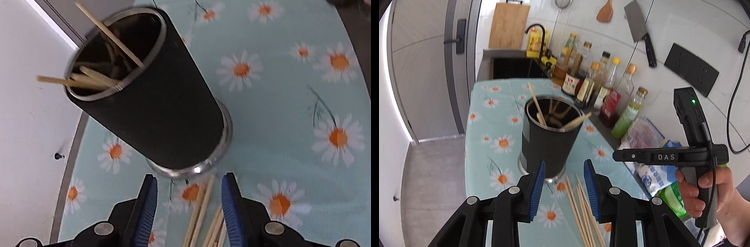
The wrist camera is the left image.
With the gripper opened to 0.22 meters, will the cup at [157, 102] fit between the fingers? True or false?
true
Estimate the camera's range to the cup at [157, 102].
0.190 meters
